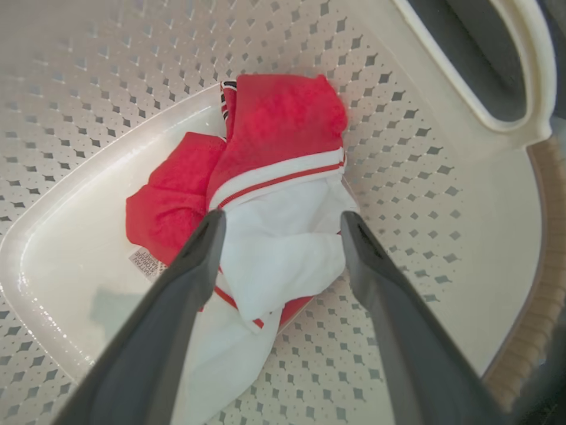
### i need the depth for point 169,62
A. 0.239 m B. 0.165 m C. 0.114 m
B. 0.165 m

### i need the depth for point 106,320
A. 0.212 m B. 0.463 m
A. 0.212 m

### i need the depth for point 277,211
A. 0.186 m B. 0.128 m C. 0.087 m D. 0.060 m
A. 0.186 m

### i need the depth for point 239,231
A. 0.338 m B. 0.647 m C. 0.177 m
C. 0.177 m

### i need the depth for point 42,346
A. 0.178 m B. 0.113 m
A. 0.178 m

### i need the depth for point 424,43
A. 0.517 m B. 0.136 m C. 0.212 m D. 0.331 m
B. 0.136 m

